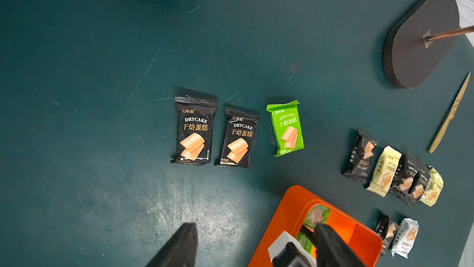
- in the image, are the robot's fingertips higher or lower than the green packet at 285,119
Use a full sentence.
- The robot's fingertips are lower in the image.
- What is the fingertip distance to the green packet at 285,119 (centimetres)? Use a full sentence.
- The distance separating the green packet at 285,119 from the fingertips is 20.5 cm.
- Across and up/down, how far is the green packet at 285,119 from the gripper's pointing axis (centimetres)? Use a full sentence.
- To center the green packet at 285,119 on the tool axis, the gripper moves 4.3 cm right and 3.3 cm down.
